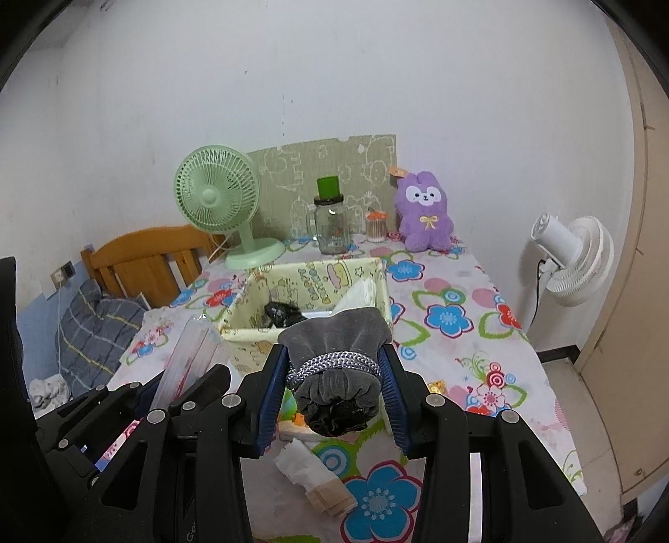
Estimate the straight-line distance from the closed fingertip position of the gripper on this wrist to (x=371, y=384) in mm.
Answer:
39

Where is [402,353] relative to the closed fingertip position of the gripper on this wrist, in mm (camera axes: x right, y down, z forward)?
(95, 56, 205)

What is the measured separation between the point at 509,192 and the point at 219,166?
2.573 ft

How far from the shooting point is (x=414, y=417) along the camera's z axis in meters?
0.069

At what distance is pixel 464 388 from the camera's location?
0.881 feet

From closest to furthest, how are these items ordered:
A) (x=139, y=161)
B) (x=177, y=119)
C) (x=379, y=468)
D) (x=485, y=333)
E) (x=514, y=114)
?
(x=379, y=468) < (x=485, y=333) < (x=514, y=114) < (x=177, y=119) < (x=139, y=161)

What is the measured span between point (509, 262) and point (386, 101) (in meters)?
0.639

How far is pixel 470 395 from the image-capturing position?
0.254 m

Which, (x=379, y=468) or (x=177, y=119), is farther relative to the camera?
(x=177, y=119)

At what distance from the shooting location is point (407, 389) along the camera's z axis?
0.081 m

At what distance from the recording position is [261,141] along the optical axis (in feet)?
2.060

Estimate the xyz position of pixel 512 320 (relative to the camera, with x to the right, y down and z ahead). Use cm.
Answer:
(29.6, 5.7, 34.7)

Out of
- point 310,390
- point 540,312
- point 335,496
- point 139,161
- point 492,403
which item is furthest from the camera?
point 540,312

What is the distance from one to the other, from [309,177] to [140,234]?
2.293 feet

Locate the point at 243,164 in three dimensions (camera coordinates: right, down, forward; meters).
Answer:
(-0.187, -0.257, 0.478)

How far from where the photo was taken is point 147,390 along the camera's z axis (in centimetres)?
10.7

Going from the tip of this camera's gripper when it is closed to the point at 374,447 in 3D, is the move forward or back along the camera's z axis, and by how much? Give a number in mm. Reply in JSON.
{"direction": "forward", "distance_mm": 98}

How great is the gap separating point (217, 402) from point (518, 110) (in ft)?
2.921

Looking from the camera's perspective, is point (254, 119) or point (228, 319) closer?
point (228, 319)

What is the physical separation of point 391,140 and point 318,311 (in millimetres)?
499

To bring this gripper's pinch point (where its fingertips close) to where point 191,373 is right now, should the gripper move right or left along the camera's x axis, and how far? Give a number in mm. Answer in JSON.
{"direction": "left", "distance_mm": 85}

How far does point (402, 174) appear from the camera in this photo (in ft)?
2.029

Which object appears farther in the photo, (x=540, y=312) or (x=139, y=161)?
(x=540, y=312)

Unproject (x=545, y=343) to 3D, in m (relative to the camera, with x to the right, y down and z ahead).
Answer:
(1.038, 0.280, 0.914)

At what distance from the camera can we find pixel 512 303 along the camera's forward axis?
2.631ft

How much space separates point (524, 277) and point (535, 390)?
2.259ft

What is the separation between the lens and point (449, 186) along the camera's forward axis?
63.5 centimetres
